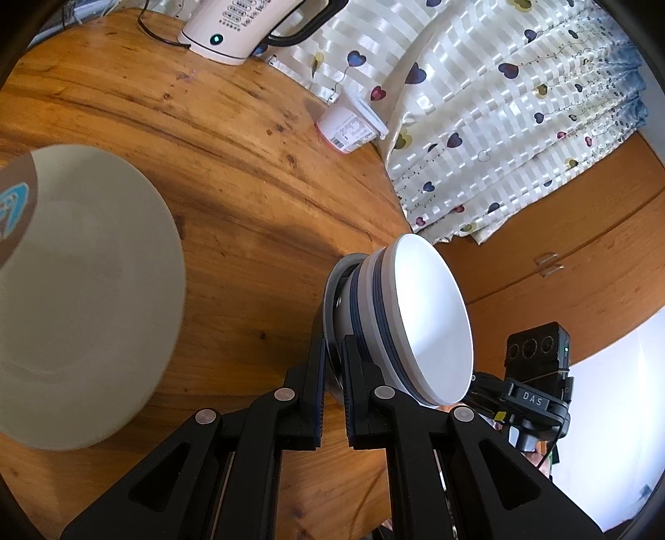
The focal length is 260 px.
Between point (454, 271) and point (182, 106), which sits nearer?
point (182, 106)

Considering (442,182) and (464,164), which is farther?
(442,182)

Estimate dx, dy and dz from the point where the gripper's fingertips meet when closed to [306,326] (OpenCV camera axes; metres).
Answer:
(-0.019, 0.004, 0.072)

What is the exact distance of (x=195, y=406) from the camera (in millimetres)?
115

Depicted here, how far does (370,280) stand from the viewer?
0.413 feet

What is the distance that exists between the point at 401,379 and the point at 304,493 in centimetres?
11.6

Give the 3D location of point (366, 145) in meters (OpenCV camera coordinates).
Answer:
(0.091, -0.342, 0.589)

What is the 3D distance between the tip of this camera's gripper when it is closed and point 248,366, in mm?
61

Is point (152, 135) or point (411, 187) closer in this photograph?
point (152, 135)

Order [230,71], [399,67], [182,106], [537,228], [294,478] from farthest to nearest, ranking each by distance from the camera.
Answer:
1. [537,228]
2. [399,67]
3. [230,71]
4. [182,106]
5. [294,478]

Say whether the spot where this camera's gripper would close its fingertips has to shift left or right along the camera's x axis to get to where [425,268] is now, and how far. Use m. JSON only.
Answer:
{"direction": "right", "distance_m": 0.061}

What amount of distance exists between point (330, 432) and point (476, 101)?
788 millimetres

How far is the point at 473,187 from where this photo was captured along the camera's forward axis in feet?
2.707

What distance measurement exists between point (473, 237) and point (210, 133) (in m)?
1.063

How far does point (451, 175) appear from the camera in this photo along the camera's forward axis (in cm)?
83.9

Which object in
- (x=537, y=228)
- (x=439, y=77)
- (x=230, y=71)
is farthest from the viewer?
(x=537, y=228)

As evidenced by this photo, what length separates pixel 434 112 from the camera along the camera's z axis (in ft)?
1.809

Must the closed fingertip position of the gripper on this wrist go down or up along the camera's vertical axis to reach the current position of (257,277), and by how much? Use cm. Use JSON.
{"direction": "up", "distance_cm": 3.5}

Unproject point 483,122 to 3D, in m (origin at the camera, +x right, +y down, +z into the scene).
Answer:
(0.528, -0.535, 0.641)

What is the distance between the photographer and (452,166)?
80.6 cm

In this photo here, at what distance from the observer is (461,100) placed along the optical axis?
1.625 ft

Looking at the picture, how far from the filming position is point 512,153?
670mm

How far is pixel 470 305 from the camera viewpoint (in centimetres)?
94.3

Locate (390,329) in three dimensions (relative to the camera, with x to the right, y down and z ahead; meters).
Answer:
(0.027, 0.023, 0.111)

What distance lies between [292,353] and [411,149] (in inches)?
28.04

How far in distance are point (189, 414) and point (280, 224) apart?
0.571 ft
